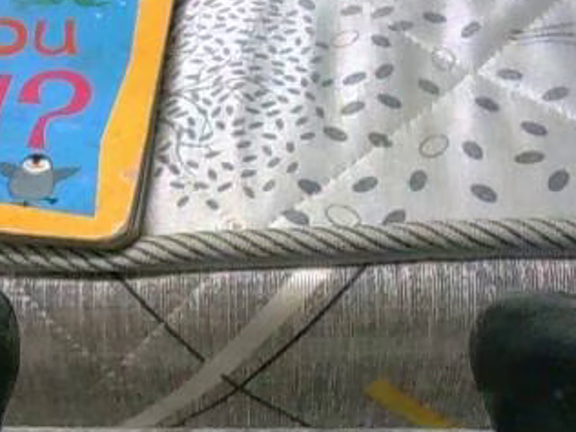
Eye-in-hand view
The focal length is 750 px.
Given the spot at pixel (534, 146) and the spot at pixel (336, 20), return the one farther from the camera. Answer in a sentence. The spot at pixel (336, 20) is further away.
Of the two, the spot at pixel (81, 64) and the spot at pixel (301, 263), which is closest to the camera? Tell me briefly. The spot at pixel (301, 263), I think.
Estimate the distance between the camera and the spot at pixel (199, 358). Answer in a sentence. The depth is 223 millimeters.
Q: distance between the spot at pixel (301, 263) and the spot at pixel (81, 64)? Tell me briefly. 109 millimeters
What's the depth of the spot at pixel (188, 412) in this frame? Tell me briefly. 232 millimeters from the camera.
